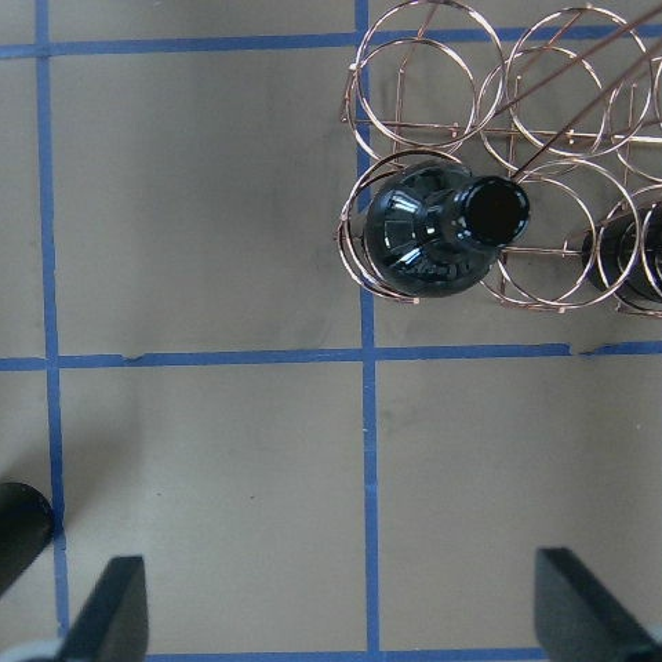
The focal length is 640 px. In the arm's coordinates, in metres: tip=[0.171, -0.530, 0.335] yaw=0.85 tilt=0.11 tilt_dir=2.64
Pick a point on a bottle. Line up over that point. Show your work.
Bottle: pixel (440, 224)
Going straight down, the gripper lands at: (316, 412)
Offset right in the picture ~ 0.049 m
Offset up in the picture ~ 0.105 m
Picture right, in the arm's axes = (cos(yaw), sin(yaw)) = (cos(0.85), sin(0.85)) = (0.660, 0.751)
Picture up, in the arm's axes = (-sin(yaw), cos(yaw)) = (-0.751, 0.660)
Move = offset right * picture right + offset up * picture up = 0.049 * (0.660, 0.751) + 0.105 * (-0.751, 0.660) = (-0.047, 0.106) m
New position = tip + move = (0.171, -0.530) + (-0.047, 0.106) = (0.124, -0.424) m
Distance to move = sqrt((-0.047)**2 + 0.106**2) = 0.116 m
Lined up already (within 0.02 m)? 0.116 >= 0.02, so no
